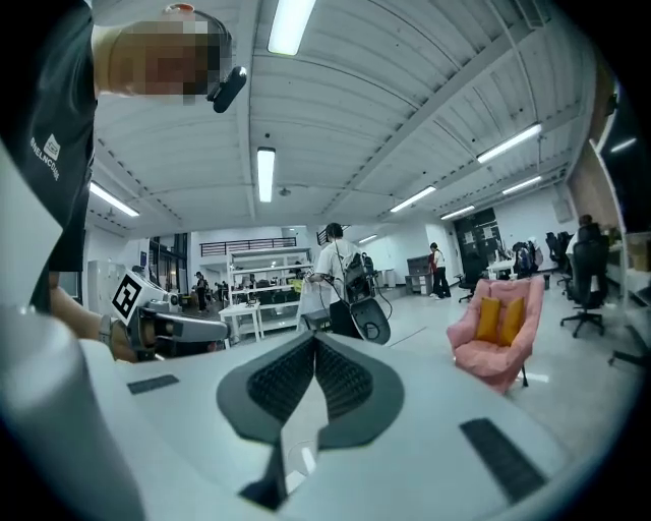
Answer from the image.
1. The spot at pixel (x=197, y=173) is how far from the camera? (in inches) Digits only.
72.0
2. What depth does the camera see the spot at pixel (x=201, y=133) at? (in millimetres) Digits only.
1232
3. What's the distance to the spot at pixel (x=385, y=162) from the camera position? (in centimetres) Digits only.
202.1
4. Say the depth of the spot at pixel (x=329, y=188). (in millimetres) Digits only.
2970
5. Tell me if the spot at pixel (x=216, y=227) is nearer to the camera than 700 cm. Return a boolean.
true
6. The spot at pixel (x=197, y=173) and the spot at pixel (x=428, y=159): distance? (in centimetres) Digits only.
389.7
